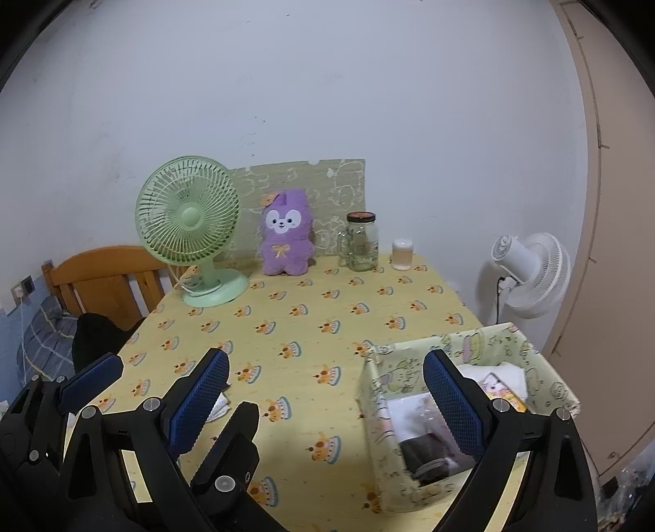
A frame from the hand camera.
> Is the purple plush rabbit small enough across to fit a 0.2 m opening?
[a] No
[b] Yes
b
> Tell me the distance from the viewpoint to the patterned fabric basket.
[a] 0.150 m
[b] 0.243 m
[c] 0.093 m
b
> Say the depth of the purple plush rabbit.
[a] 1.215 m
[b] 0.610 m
b
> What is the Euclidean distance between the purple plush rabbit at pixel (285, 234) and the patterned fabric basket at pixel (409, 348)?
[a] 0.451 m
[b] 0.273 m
a
